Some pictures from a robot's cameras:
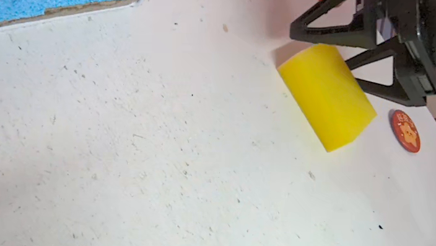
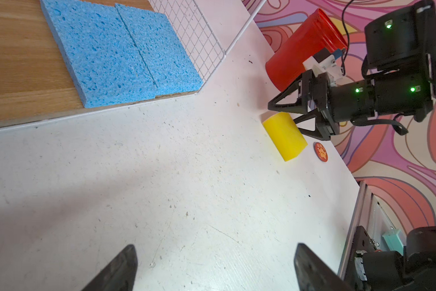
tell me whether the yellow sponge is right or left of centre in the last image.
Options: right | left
right

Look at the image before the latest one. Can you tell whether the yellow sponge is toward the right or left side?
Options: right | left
right

